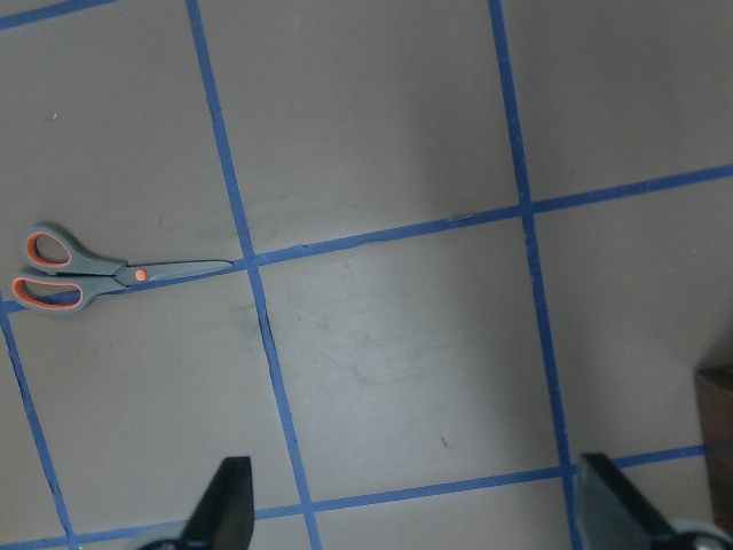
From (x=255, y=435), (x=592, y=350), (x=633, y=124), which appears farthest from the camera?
(x=255, y=435)

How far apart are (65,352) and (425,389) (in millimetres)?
335

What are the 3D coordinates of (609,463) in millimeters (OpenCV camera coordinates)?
(62, 49, 138)

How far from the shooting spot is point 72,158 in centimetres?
46.3

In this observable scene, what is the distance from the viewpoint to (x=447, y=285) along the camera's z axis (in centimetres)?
45.9

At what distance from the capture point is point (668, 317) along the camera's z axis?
1.481 ft

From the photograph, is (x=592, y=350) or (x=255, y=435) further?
(x=255, y=435)

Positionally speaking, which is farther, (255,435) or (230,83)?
(255,435)

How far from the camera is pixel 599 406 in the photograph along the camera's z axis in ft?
1.531

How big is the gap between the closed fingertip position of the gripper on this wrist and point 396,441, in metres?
0.337

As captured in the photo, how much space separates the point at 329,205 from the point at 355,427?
0.203 metres

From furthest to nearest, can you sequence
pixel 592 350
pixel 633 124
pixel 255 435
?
1. pixel 255 435
2. pixel 592 350
3. pixel 633 124

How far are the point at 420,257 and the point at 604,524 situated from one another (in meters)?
0.337

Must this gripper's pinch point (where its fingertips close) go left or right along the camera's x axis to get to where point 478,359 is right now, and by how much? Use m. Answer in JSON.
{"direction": "right", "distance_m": 0.082}

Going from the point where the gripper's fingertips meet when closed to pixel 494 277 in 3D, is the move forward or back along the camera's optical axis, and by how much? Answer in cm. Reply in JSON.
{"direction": "forward", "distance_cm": 29.5}

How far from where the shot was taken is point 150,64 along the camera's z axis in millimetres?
447

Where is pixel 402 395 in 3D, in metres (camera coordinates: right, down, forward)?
(0.028, 0.110, 0.477)

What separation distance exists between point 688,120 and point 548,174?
0.118 metres

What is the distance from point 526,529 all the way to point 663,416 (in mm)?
161

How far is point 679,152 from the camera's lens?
430 mm

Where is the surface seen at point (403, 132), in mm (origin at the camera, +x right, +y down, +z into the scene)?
(27, -118, 442)

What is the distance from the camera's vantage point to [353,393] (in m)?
0.480

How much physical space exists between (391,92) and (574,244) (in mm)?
200

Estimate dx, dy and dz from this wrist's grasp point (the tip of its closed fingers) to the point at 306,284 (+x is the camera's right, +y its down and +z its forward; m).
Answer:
(-0.069, -0.049, 0.307)

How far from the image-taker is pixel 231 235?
0.464 m

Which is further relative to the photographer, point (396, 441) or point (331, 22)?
point (396, 441)

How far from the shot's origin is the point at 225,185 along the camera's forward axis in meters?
0.458
